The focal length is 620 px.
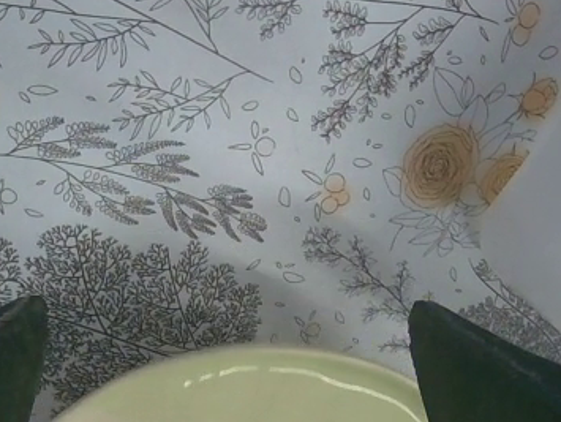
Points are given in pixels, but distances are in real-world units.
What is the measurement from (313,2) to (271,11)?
1.7 centimetres

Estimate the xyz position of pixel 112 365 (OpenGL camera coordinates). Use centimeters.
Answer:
(-7.1, -6.5, -25.4)

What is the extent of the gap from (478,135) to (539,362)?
0.192 meters

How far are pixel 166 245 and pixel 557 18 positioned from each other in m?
0.191

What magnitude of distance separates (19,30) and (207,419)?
15.0 centimetres

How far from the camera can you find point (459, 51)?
26.2 cm

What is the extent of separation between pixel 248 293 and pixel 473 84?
0.427 ft

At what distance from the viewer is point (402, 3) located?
0.244m

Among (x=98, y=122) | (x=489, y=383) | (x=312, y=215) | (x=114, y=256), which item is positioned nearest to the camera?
(x=489, y=383)

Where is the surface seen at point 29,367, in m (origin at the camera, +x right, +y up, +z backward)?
(-0.057, -0.035, -0.134)

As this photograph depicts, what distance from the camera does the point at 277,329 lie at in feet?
0.920

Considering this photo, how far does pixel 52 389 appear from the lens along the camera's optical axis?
247 millimetres

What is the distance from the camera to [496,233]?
287mm

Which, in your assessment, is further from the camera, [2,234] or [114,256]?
[114,256]

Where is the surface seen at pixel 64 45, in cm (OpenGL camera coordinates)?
(-7.1, 5.5, -20.1)

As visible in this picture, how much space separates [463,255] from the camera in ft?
1.010

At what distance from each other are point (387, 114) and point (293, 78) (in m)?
0.046

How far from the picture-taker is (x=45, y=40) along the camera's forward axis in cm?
19.8

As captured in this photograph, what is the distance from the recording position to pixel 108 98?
8.39 inches

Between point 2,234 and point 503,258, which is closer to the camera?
point 2,234

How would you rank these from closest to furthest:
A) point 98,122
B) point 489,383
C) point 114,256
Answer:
point 489,383 < point 98,122 < point 114,256

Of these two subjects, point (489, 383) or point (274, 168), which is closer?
point (489, 383)

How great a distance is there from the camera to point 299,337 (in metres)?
0.287
